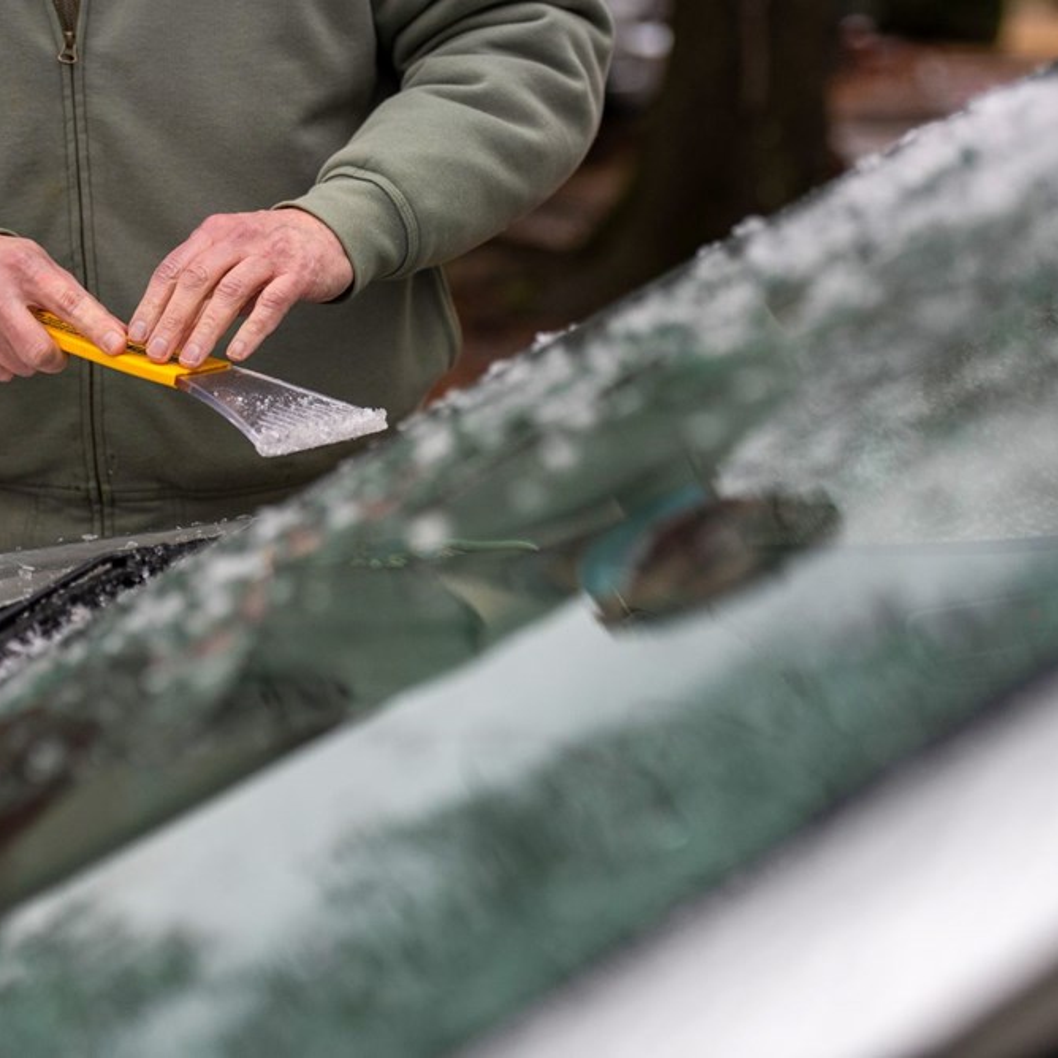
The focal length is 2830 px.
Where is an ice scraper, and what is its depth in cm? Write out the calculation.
Position in the image: (236, 395)
Opposite edges: (40, 322), (379, 430)
Span in the image = √((379 - 40)² + (430 - 322)²) = 356 px
Physical span ≈ 20.1 cm
Depth = focal length · physical span / span in the image = 2830 · 20.1 / 356 = 159.8 cm
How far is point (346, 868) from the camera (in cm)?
125.2
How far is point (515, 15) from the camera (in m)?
1.90
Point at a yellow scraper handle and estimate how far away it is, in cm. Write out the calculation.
Position in the image: (122, 360)
Opposite edges: (35, 317), (224, 369)
Span in the image = √((224 - 35)² + (369 - 317)²) = 196 px
Physical span ≈ 11.4 cm
Depth = focal length · physical span / span in the image = 2830 · 11.4 / 196 = 164.6 cm
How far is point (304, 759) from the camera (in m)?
1.30
